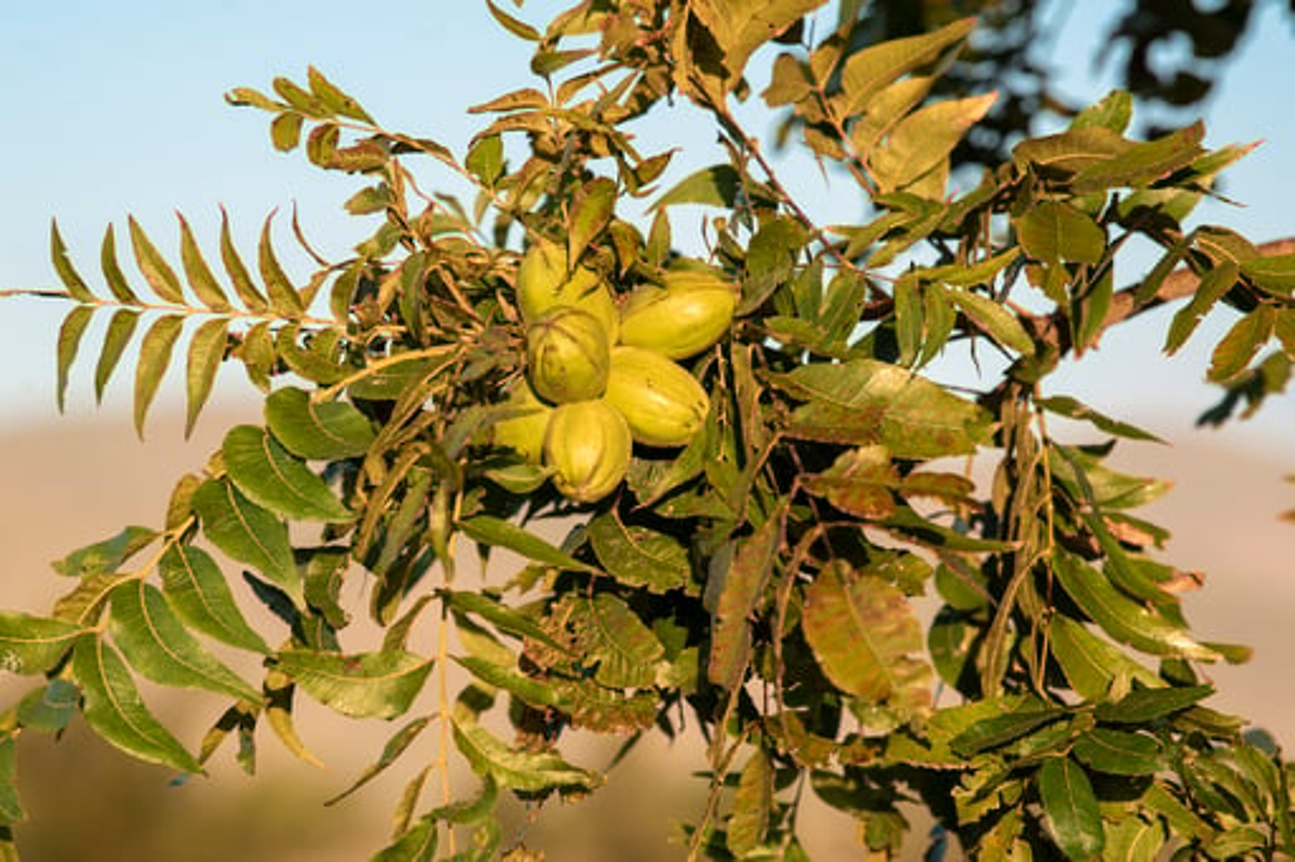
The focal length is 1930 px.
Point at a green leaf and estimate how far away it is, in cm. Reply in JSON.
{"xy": [881, 410], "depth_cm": 66.8}
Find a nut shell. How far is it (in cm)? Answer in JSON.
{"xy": [679, 314], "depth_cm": 69.1}
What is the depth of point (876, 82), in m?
0.83
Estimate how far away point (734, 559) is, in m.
0.66
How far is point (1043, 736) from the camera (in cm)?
72.4
